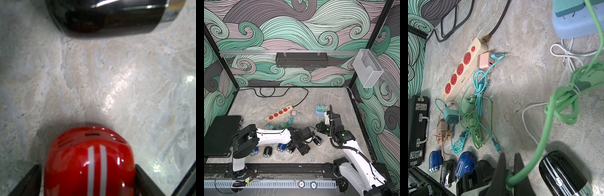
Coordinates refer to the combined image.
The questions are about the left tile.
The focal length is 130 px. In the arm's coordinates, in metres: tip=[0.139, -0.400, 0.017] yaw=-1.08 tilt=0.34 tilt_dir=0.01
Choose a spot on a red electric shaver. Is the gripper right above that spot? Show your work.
Red electric shaver: at (89, 157)
Where the gripper would land: (86, 168)
Error right in the picture ≈ -0.002 m
Error up in the picture ≈ 0.024 m
Picture right, in the arm's axes = (cos(yaw), sin(yaw)) = (cos(-1.08), sin(-1.08)) = (0.471, -0.882)
Picture up, in the arm's axes = (-sin(yaw), cos(yaw)) = (0.882, 0.471)
Move = error right × picture right + error up × picture up = -0.002 × (0.471, -0.882) + 0.024 × (0.882, 0.471) = (0.020, 0.013) m
Goal = tip + move = (0.139, -0.400) + (0.020, 0.013) = (0.159, -0.387) m
Distance to move = √(0.020² + 0.013²) = 0.024 m
Lined up (within 0.02 m)? 0.024 ≥ 0.02, so no
